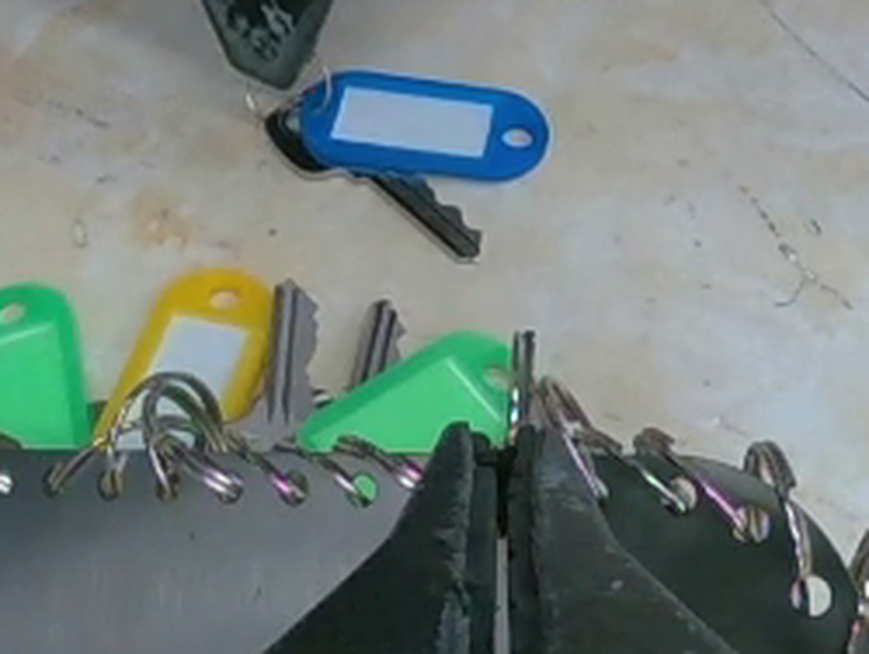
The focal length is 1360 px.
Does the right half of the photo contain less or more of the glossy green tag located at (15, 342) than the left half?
less
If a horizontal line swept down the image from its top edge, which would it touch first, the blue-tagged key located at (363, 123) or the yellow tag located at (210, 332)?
the blue-tagged key
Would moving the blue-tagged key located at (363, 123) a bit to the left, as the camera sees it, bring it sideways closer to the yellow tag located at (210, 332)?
yes
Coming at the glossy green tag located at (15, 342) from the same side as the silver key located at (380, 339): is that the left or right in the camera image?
right
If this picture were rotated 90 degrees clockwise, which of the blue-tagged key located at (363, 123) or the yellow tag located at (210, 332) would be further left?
the yellow tag
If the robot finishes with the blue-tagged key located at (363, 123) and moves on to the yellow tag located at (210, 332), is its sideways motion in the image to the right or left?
left
